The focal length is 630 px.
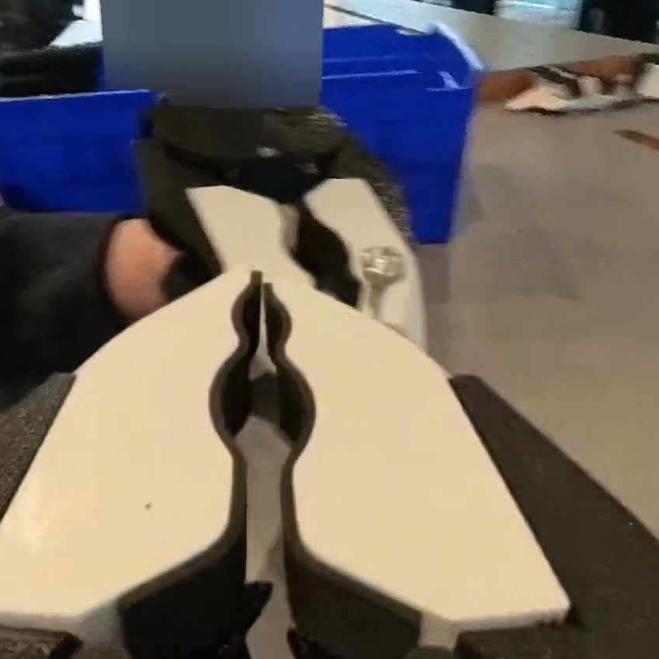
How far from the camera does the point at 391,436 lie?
0.280 ft

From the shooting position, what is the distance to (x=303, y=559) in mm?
71

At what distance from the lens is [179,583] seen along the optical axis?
2.59 inches

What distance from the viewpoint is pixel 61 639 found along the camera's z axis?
59 mm

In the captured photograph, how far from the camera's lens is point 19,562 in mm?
64

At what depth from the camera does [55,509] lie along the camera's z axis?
0.070m
